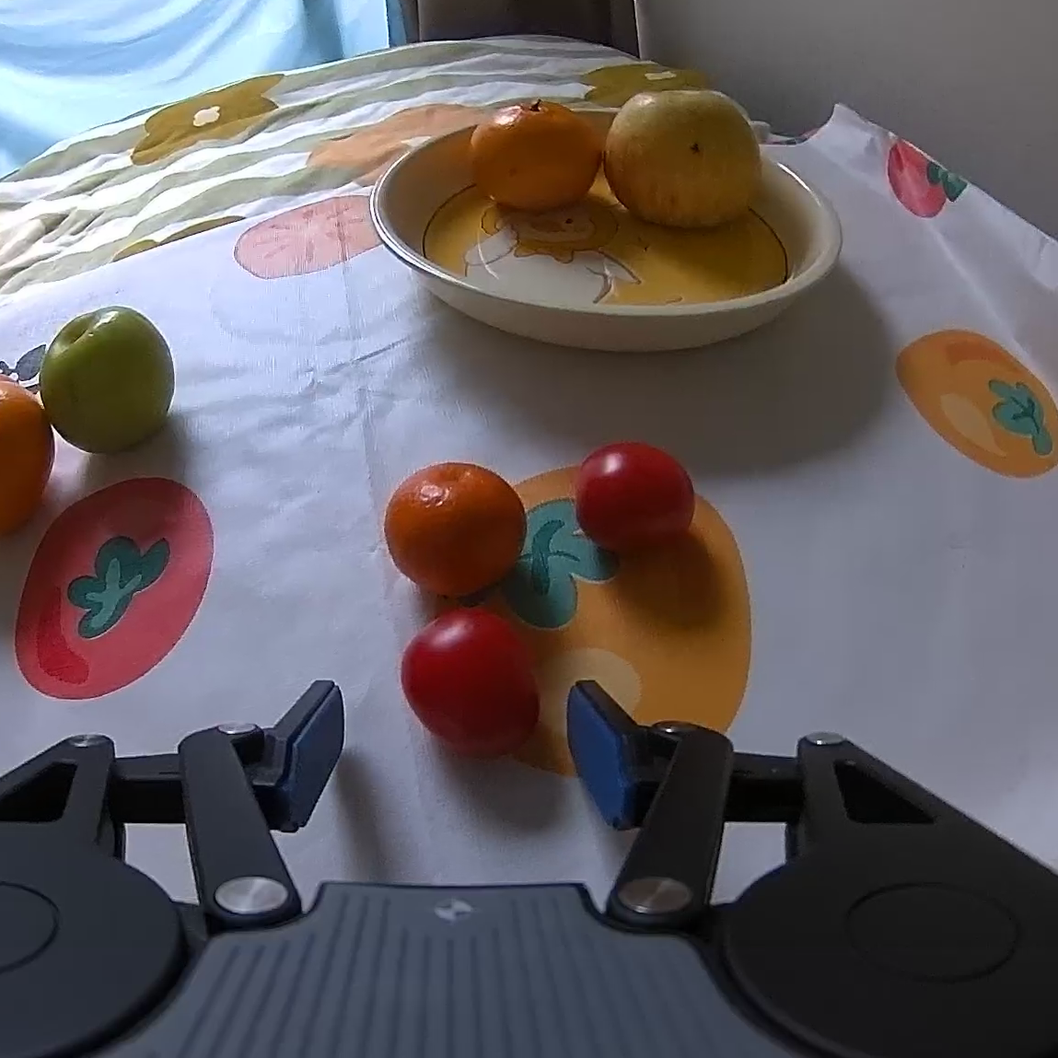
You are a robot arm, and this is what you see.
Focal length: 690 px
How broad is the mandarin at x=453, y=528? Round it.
around 4 centimetres

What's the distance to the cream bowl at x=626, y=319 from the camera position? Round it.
around 20 centimetres

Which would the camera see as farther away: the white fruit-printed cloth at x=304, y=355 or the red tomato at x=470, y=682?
the white fruit-printed cloth

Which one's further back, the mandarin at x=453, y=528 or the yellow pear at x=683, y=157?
the yellow pear

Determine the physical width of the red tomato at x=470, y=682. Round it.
around 3 centimetres

